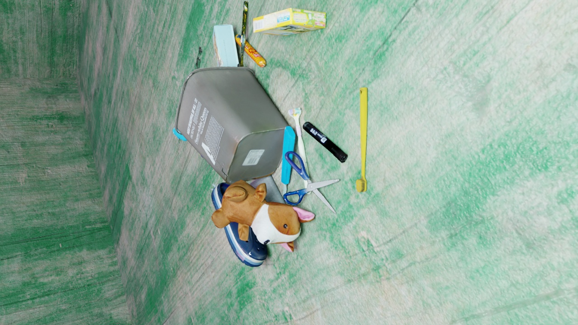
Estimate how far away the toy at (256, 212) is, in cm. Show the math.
Edge pixels: (223, 194), (299, 236)
Physical size ≈ 18.8 cm
Apparent size = sqrt((299 - 223)^2 + (236 - 194)^2) = 87 px
Focal length ≈ 410 px
Depth = focal length * physical size / apparent size = 410 * 18.8 / 87 = 88.6 cm
